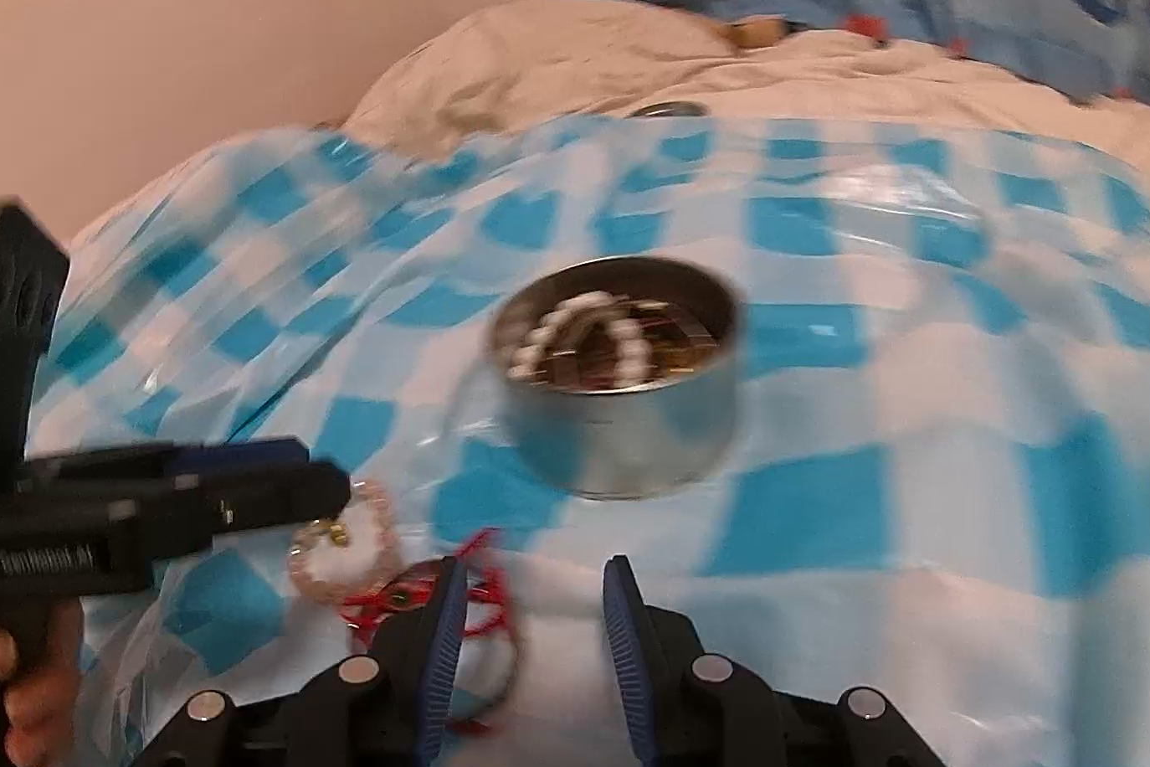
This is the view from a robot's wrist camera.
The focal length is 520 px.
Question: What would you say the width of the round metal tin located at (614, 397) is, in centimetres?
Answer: Around 8.1 centimetres across.

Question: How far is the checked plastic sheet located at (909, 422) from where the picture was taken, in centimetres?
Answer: About 13.5 centimetres from the camera.

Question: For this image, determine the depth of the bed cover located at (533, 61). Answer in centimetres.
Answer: 67.1 centimetres or so.

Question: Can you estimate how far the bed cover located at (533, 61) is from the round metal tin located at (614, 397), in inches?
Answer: 31.8 inches or so.

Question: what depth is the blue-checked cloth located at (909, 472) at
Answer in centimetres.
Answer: Depth: 12.2 centimetres.

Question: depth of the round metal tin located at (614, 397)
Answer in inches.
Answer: It's roughly 5.9 inches from the lens.

